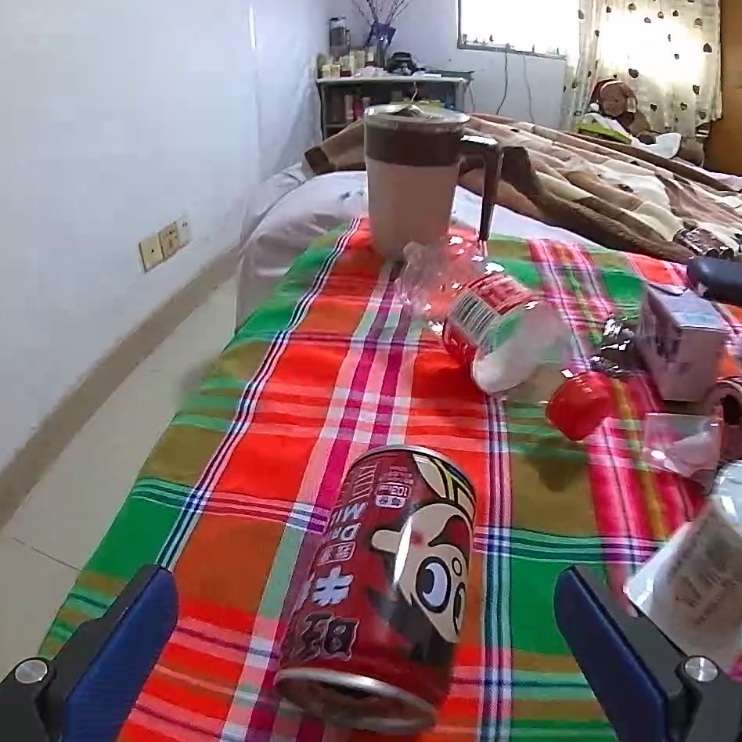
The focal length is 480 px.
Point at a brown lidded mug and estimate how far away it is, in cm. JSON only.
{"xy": [412, 178], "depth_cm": 35.4}
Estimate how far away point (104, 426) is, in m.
1.093
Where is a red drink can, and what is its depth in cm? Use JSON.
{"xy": [380, 592], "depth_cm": 12.5}
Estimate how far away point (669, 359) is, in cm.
24.7
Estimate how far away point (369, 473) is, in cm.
16.4
